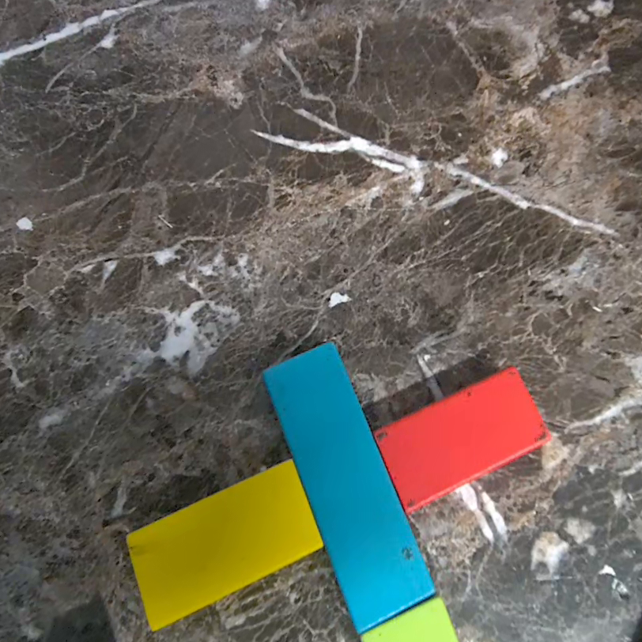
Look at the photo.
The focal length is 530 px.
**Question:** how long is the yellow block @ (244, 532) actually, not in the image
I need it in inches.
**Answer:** 2.3in

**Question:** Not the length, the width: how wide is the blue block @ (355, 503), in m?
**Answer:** 0.029m

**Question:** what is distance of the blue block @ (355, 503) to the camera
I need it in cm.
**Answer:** 18.4cm

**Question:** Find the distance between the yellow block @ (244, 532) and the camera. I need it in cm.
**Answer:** 17.9cm

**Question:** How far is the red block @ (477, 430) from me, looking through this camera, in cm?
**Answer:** 19.4cm

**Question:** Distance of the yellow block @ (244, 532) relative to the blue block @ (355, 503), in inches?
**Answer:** 1.5in

